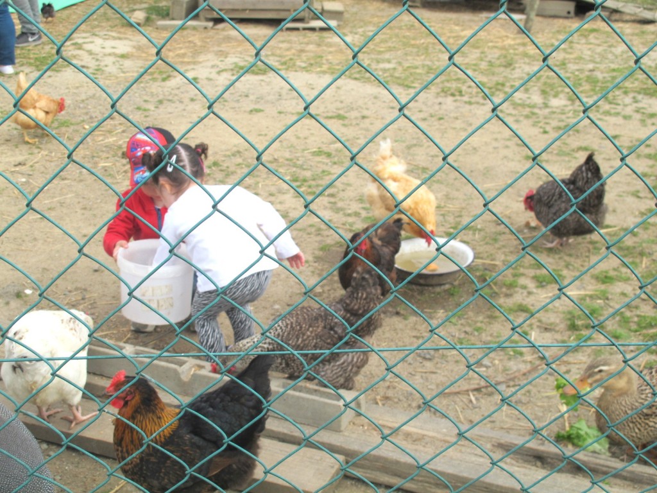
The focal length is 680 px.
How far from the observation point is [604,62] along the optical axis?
28.9 feet

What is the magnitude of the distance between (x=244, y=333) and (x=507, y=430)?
4.57ft

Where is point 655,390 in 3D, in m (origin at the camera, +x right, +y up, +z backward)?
(1.01, -0.45, -2.09)

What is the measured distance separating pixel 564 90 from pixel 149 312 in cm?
610

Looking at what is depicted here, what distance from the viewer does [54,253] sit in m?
4.47

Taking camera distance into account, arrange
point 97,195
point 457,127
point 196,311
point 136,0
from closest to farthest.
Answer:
point 196,311 → point 97,195 → point 457,127 → point 136,0

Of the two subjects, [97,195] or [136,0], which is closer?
[97,195]

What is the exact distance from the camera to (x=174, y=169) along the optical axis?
3.10 m

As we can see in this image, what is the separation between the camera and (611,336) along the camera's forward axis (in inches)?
150

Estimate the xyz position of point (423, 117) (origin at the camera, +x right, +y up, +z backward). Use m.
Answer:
(0.98, 1.33, -6.98)

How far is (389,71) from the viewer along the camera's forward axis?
8.23 meters

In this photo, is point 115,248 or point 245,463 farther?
point 115,248

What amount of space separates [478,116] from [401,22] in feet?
13.7

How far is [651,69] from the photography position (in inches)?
335

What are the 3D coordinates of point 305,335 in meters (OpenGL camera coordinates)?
(-0.11, -0.44, -3.31)

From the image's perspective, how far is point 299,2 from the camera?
10328 millimetres

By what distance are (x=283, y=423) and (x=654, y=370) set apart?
5.21 ft

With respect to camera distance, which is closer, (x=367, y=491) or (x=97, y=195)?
(x=367, y=491)

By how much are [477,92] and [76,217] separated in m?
4.80

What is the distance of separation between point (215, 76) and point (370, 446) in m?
6.17

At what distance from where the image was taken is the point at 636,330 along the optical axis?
3846mm

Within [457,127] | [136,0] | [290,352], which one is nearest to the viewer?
[290,352]

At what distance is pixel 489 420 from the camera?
3.20m
